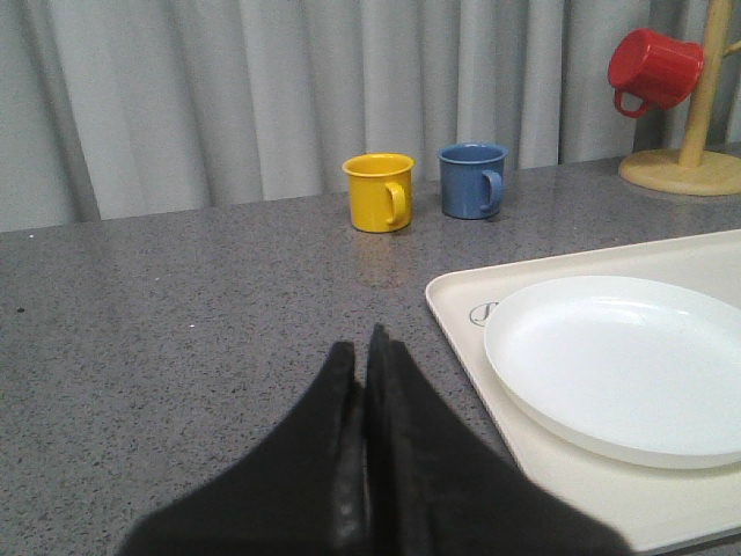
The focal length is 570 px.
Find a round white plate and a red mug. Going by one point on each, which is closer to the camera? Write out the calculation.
Round white plate: pixel (623, 365), depth: about 37.9 cm
Red mug: pixel (654, 66), depth: about 61.3 cm
Depths: 37.9 < 61.3
Closer: round white plate
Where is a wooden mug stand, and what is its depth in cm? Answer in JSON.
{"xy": [690, 170], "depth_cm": 69.6}
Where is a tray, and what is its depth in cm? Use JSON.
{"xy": [665, 510], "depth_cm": 28.0}
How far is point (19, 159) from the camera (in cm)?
66.2
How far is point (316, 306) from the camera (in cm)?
48.2
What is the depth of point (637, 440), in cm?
31.9
